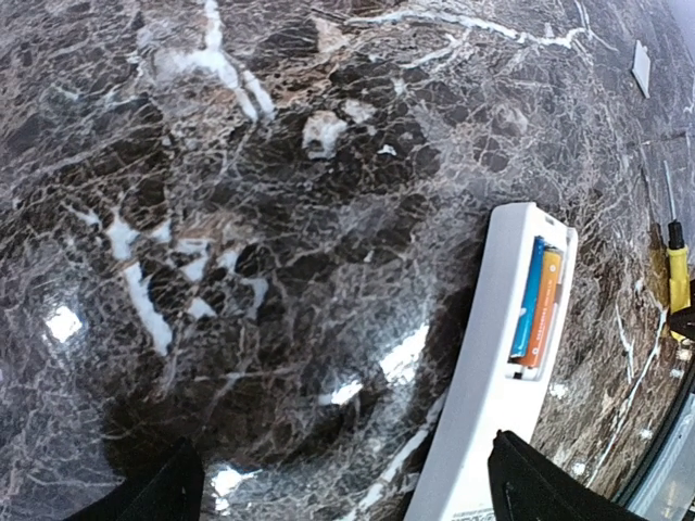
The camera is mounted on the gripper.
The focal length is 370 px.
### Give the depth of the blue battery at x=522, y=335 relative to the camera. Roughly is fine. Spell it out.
one hundred seventeen millimetres

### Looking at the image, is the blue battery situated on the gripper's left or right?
right

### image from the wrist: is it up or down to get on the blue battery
up

